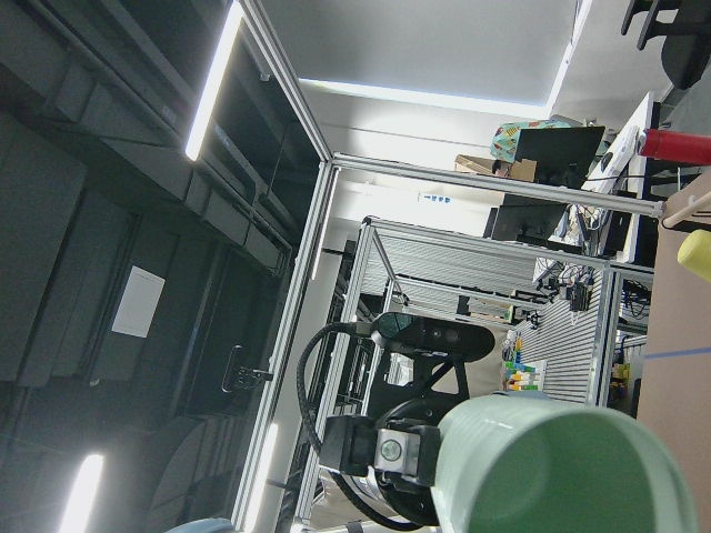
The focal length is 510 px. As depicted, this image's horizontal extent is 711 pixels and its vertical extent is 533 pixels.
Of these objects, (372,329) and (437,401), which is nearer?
(437,401)

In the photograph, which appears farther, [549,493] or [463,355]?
[463,355]

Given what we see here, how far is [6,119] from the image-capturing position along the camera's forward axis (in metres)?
2.63

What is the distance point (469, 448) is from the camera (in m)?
0.20

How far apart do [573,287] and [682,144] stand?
106.9 cm

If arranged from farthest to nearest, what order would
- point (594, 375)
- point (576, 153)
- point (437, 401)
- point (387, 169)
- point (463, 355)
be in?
point (576, 153)
point (594, 375)
point (387, 169)
point (463, 355)
point (437, 401)

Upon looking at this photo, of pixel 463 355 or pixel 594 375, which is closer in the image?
pixel 463 355

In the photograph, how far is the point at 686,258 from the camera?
74.1cm

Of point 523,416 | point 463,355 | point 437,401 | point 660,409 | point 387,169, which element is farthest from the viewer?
point 387,169

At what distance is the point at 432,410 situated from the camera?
1.116ft

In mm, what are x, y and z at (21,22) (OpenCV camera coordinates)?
(-1501, -1088, 2288)

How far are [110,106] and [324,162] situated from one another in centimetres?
201.9

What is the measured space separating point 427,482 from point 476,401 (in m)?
0.04

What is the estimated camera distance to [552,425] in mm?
210

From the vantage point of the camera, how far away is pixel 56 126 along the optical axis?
8.913 feet

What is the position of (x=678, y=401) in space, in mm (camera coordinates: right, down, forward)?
(664, 282, 1051)

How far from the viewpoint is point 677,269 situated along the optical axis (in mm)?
1184

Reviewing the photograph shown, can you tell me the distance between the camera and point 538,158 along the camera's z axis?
218.1 cm

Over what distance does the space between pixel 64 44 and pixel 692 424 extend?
2969 mm

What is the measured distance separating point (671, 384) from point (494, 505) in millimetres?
1077

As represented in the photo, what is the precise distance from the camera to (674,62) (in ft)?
8.77

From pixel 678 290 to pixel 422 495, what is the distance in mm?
1106

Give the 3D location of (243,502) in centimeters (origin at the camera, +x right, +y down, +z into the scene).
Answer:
(-29.8, 63.4, 136.5)
